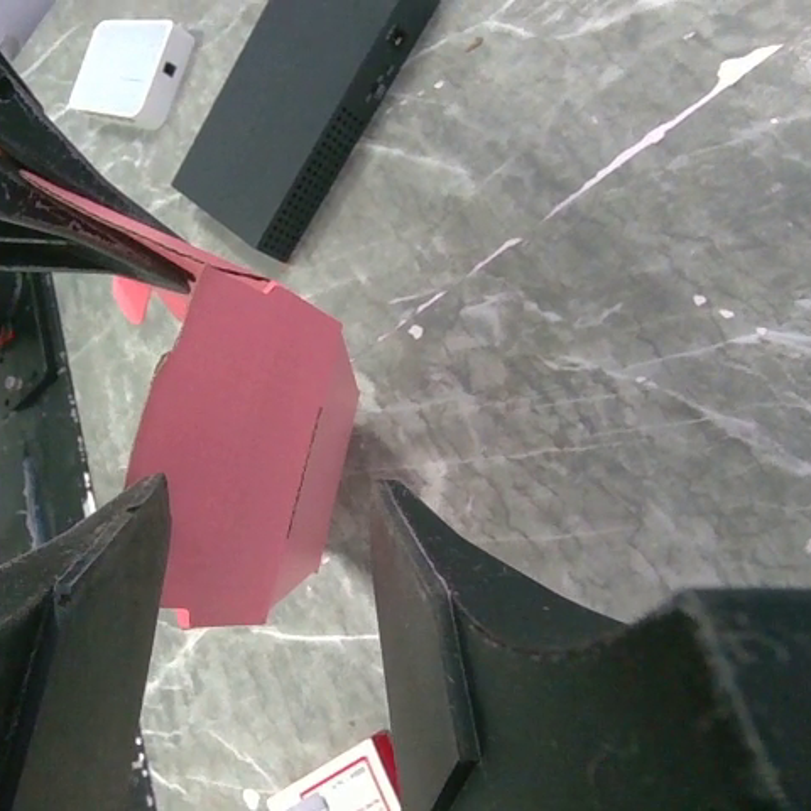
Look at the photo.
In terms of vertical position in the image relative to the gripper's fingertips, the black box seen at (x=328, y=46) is further up.
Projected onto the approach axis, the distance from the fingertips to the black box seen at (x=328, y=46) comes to 31.2 centimetres.
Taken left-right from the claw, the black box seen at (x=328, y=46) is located 2.0 centimetres to the right.
